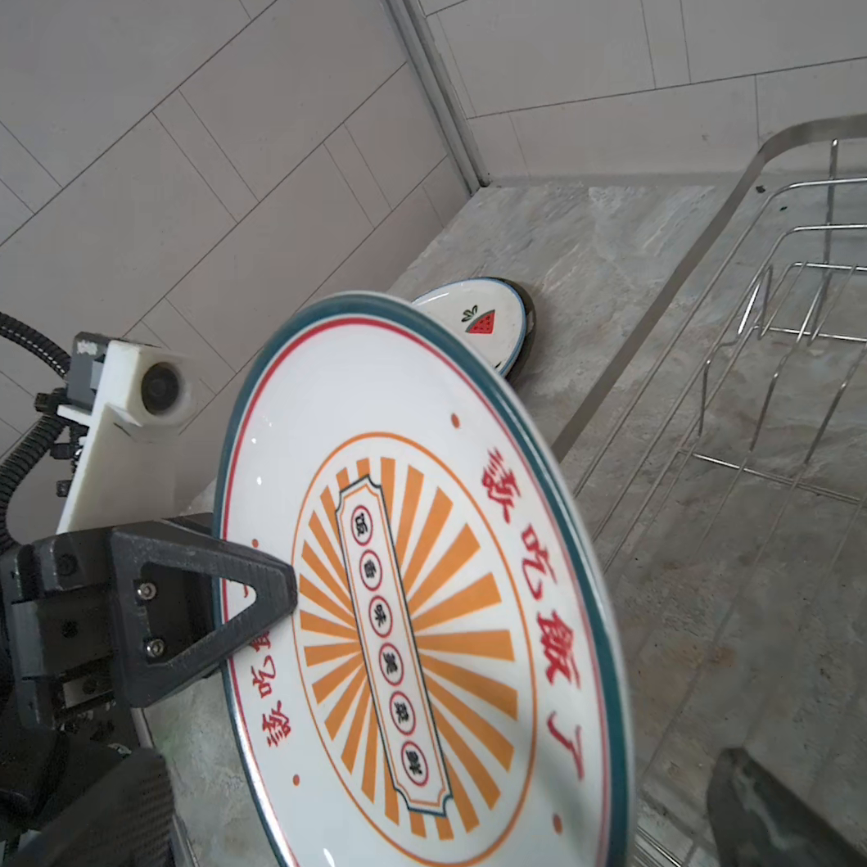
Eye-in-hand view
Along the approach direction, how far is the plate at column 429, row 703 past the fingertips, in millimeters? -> roughly 42 mm
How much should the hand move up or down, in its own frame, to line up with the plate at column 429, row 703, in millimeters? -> down: 30 mm
